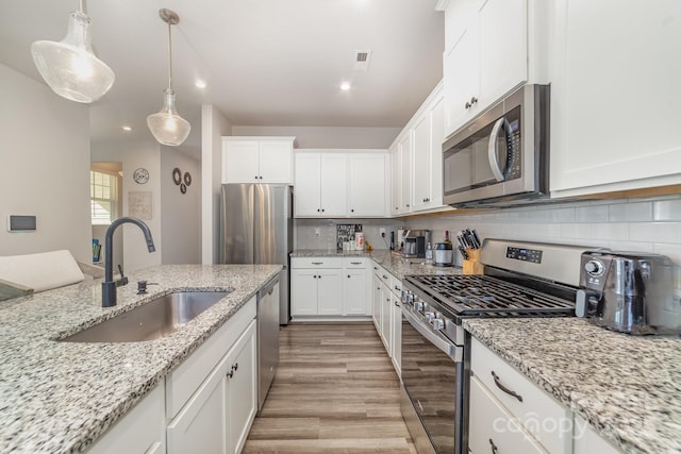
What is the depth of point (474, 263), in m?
1.924
